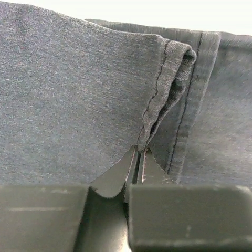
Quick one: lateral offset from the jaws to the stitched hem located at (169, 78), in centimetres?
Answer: right by 2
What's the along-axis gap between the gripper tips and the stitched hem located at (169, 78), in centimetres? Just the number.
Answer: 5
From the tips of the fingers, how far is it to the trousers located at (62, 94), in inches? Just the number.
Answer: 4
